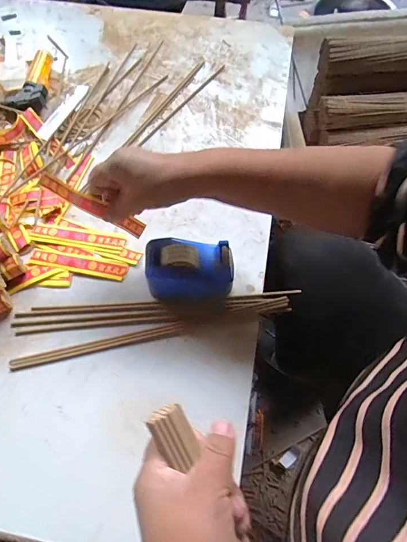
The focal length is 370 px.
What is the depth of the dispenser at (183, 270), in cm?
42.2
